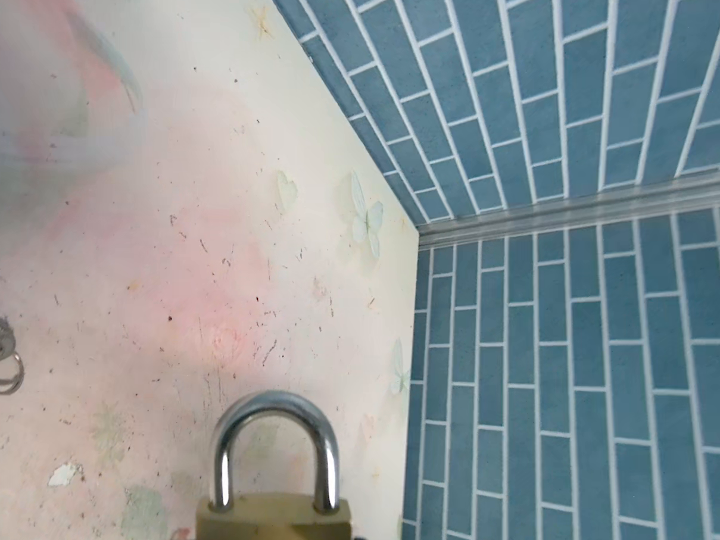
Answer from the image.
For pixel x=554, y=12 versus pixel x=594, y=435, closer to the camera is pixel x=554, y=12.
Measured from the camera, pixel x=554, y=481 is 60.5 centimeters away.
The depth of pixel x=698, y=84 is 54.0 centimeters.
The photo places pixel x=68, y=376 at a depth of 18.0 centimeters.
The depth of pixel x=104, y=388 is 19.7 centimeters.
